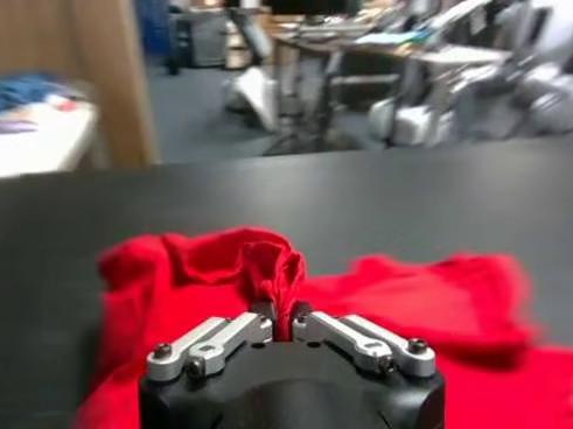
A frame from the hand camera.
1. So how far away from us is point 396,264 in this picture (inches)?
It's 15.4in away.
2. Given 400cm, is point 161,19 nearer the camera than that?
No.
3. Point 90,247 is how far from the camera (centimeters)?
The depth is 39.7cm.
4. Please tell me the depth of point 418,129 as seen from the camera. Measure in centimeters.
About 283.9cm.
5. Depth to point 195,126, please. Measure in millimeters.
It's about 3390mm away.
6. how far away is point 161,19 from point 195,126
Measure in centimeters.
I'd say 438.7cm.
